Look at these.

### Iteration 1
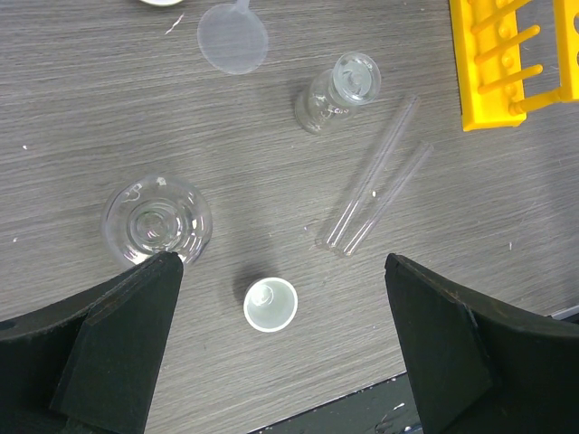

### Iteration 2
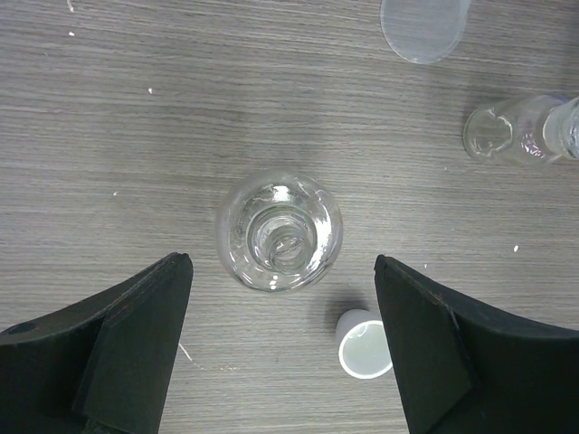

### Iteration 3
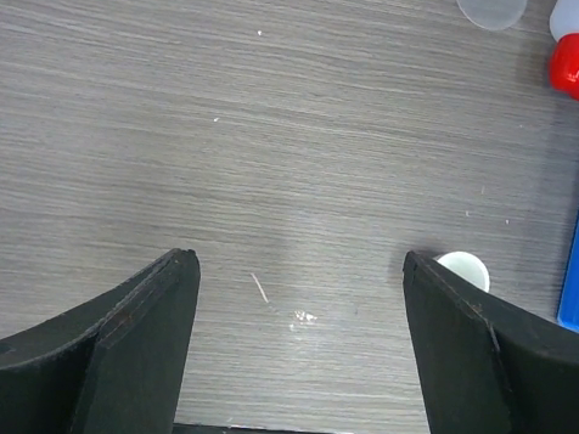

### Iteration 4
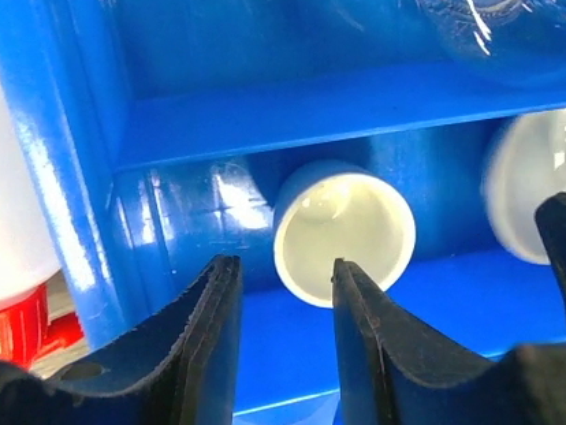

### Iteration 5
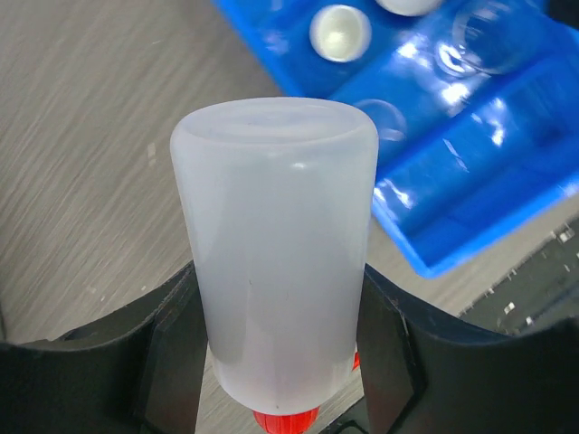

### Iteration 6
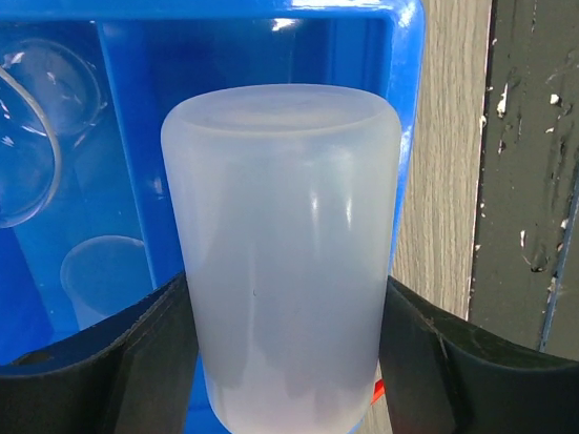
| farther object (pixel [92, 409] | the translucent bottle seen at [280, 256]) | The translucent bottle seen at [280, 256]. |
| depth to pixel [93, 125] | 7.6 inches. |
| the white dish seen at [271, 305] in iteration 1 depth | 12.0 inches. |
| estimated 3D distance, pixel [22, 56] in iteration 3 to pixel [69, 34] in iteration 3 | 1.4 inches. |
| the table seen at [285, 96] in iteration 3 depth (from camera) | 13.9 inches. |
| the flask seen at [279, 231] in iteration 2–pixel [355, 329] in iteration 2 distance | 3.9 inches. |
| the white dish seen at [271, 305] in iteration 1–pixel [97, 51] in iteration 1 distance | 10.1 inches. |
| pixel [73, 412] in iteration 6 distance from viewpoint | 2.3 inches. |
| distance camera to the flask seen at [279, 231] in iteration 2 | 7.8 inches. |
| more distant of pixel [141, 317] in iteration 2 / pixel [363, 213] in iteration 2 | Pixel [363, 213] in iteration 2. |
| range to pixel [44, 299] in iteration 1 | 11.0 inches. |
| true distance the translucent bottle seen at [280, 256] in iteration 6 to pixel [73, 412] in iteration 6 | 1.9 inches. |
